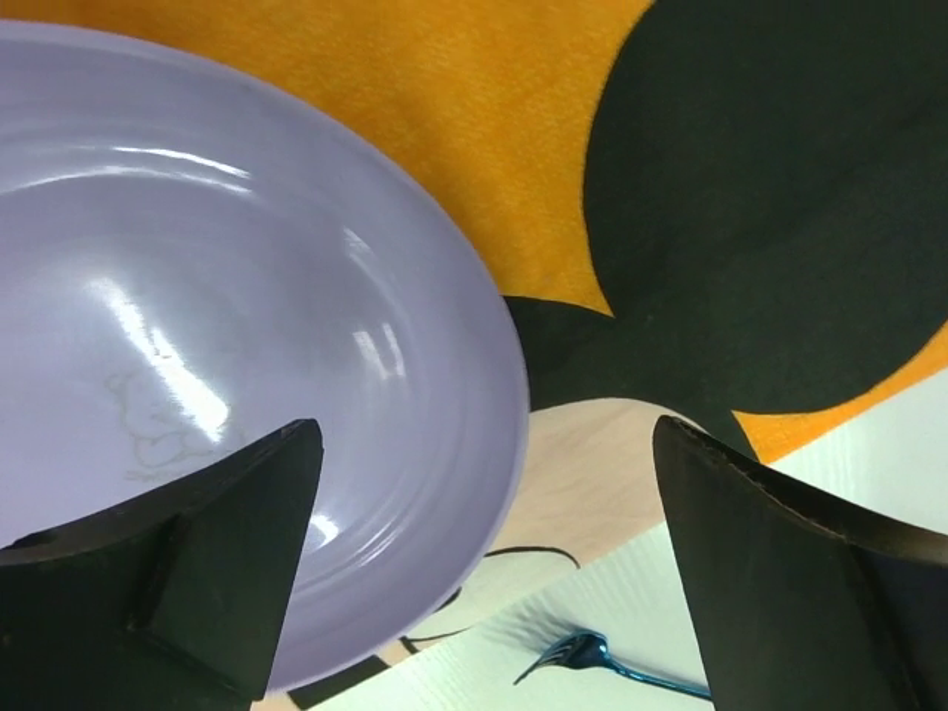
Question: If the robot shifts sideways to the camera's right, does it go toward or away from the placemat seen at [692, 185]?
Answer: toward

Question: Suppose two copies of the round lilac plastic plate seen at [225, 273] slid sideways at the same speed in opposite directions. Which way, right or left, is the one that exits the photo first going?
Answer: left

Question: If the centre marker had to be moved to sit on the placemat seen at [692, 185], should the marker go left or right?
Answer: right

